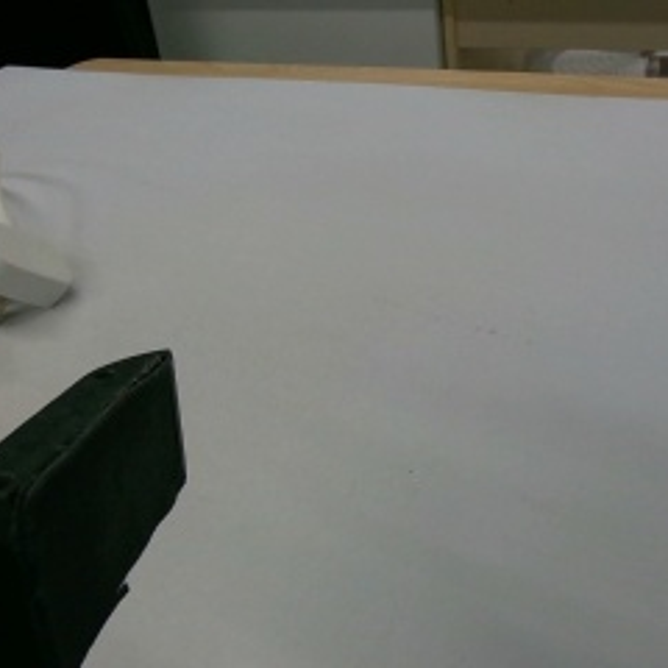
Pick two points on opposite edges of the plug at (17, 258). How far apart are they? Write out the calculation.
Physical span ≈ 3.8 cm
Edge pixels: (6, 226), (33, 305)
Span in pixels = √((33 - 6)² + (305 - 226)²) = 83 px
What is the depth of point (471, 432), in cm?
19.1
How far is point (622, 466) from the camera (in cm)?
17.5
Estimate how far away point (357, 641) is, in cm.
14.6
